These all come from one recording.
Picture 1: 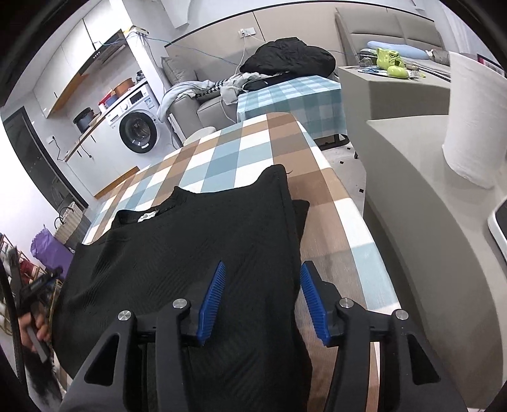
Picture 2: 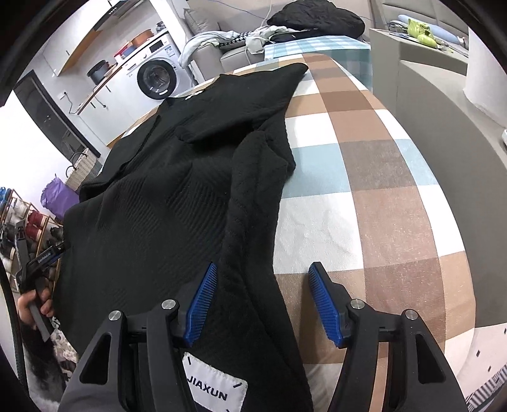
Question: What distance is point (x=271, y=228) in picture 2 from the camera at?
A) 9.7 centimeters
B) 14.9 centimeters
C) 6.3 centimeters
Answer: B

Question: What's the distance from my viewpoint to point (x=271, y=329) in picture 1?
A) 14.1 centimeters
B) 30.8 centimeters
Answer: A

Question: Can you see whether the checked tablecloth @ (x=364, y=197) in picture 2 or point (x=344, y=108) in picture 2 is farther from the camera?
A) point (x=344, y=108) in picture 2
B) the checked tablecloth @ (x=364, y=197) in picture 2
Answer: A

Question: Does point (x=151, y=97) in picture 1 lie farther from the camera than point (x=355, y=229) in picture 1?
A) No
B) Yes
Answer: B

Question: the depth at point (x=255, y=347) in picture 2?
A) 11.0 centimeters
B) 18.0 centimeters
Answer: A

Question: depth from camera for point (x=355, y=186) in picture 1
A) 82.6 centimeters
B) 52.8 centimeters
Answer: A

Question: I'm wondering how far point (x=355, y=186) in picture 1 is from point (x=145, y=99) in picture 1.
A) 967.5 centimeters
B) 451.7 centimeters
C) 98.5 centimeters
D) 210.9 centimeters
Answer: D

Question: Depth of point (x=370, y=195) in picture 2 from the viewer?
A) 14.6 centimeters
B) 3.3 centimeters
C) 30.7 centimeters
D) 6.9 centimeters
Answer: A

